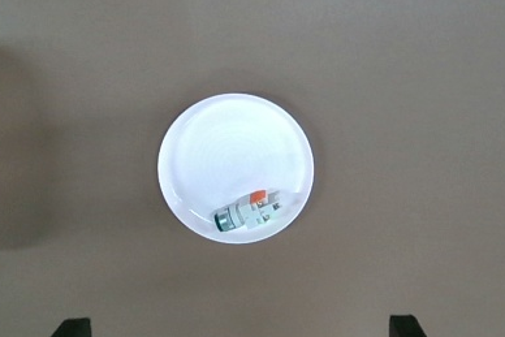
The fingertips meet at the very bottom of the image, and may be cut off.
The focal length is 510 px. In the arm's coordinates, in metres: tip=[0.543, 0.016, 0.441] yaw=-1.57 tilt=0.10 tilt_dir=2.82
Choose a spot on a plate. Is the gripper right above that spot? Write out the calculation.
Plate: at (236, 146)
Spot straight below the gripper: (273, 115)
Offset right in the image ≈ -0.045 m
Offset up in the image ≈ -0.037 m
Image right, in the arm's axes = (cos(yaw), sin(yaw)) = (cos(-1.57), sin(-1.57)) = (0.001, -1.000)
Image up, in the arm's axes = (-sin(yaw), cos(yaw)) = (1.000, 0.001)
Move = offset right · image right + offset up · image up = -0.045 · (0.001, -1.000) + (-0.037) · (1.000, 0.001) = (-0.037, 0.045) m
Target = tip + move = (0.543, 0.016) + (-0.037, 0.045) = (0.506, 0.061) m
Length of the move = √((-0.037)² + 0.045²) = 0.058 m
Lined up (within 0.02 m)? 0.058 ≥ 0.02, so no
